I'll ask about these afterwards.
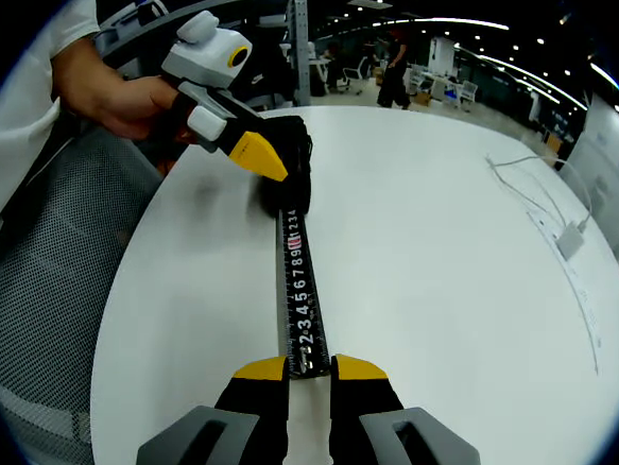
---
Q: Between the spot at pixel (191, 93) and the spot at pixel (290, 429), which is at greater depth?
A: The spot at pixel (191, 93)
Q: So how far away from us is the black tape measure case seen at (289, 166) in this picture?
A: 0.201 meters
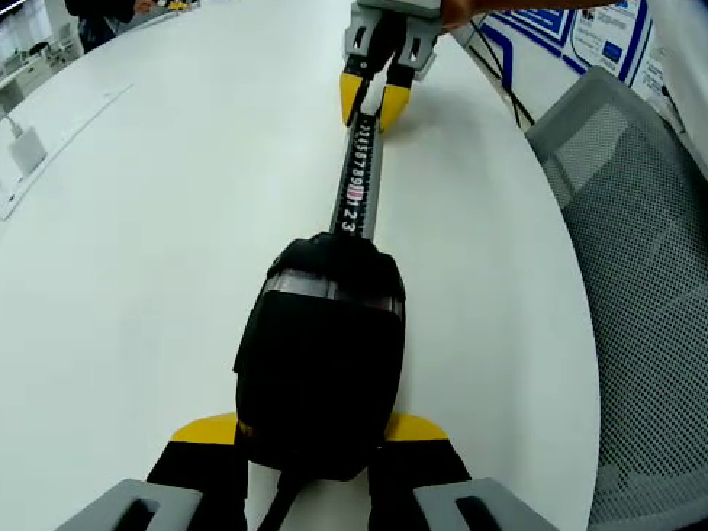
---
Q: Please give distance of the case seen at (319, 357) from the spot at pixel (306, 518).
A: 0.102 meters
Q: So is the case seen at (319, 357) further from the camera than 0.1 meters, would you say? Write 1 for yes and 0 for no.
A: 0
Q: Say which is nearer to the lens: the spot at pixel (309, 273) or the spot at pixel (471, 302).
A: The spot at pixel (309, 273)
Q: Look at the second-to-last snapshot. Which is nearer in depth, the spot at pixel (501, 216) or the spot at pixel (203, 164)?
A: The spot at pixel (501, 216)
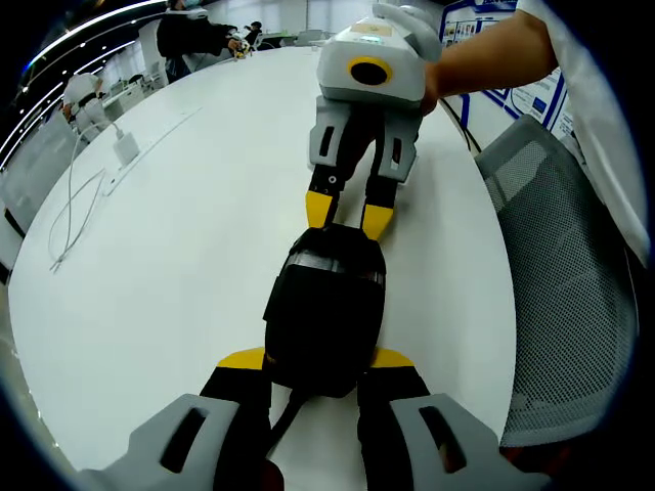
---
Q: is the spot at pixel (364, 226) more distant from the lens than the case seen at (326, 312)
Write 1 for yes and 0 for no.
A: 1
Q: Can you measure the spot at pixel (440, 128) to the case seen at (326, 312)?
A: 0.456 meters
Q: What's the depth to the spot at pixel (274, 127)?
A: 0.292 meters
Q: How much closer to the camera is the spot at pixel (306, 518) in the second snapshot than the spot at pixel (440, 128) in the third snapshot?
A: 0.243 meters
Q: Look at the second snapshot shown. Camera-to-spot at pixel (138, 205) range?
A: 0.194 meters
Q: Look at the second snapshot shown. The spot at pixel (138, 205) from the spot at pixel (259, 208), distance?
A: 0.102 meters
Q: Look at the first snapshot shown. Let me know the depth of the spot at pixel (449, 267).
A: 0.178 meters
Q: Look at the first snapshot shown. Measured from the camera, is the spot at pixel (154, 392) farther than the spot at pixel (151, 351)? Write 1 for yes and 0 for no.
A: 0
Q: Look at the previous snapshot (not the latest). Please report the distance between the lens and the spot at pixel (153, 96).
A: 0.299 meters
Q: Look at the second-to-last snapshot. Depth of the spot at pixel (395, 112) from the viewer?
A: 0.248 meters
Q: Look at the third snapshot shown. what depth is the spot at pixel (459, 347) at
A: 0.143 meters
